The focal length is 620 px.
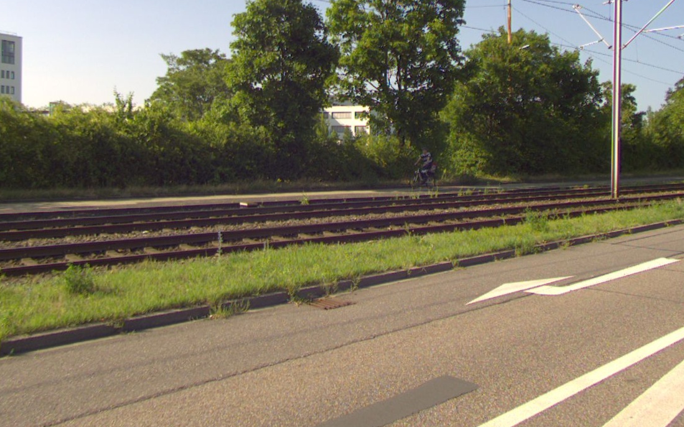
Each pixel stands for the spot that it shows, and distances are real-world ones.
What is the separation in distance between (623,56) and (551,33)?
17.3m

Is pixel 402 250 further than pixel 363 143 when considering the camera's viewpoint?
No

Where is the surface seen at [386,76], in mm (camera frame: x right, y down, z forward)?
(2277, -6912, 32116)

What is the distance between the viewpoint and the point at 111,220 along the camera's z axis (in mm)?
13515

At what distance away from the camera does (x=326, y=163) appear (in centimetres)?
2841

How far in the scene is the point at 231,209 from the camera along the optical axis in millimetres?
15662

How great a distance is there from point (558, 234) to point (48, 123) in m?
16.1

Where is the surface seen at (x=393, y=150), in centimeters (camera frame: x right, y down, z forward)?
(254, -311, 3151)

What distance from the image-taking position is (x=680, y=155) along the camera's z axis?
55310 mm

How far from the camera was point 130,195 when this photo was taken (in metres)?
20.7

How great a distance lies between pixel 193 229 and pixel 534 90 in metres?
27.7

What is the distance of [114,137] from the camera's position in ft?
69.1

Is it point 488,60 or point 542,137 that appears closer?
point 488,60

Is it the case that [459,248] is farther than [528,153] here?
No

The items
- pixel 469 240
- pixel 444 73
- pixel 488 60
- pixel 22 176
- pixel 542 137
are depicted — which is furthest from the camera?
pixel 542 137

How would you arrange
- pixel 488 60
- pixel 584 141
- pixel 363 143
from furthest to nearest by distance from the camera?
pixel 584 141
pixel 488 60
pixel 363 143

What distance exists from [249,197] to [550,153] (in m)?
25.5

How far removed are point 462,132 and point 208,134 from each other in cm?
1995

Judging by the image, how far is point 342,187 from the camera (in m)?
27.2

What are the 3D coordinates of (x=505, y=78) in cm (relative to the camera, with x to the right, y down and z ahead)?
(905, -730, 3524)

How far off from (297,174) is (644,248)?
17.9 meters

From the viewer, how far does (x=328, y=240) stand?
11.3 meters

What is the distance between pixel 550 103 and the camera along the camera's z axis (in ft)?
142
